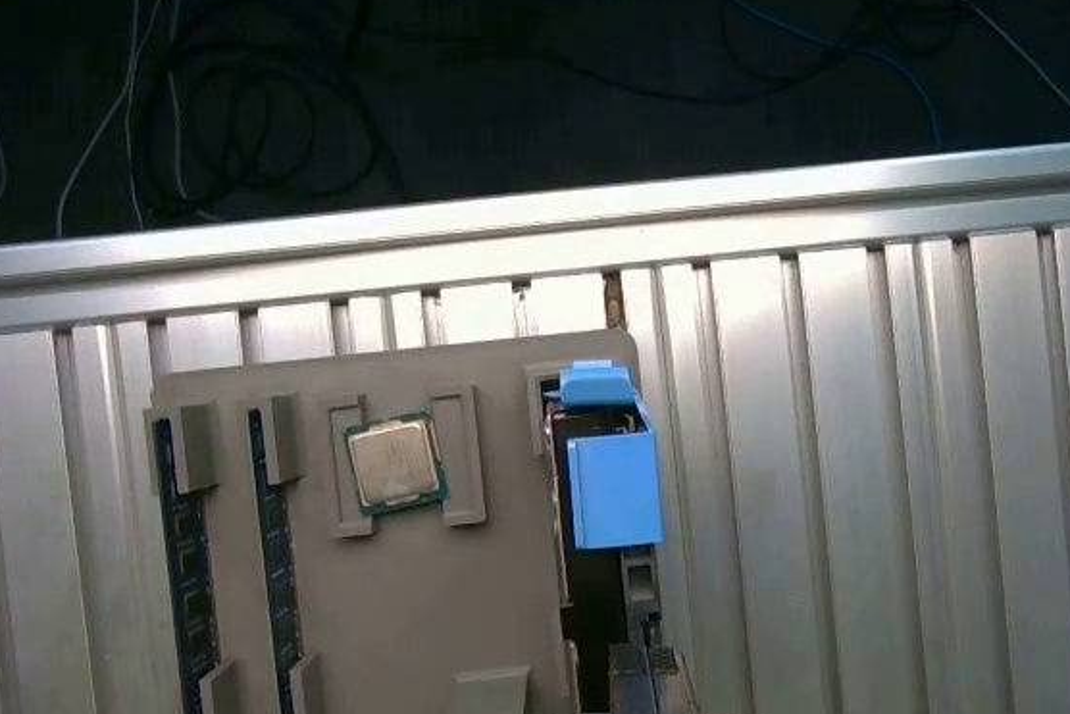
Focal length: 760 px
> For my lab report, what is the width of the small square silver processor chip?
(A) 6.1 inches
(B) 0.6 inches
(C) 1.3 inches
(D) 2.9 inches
C
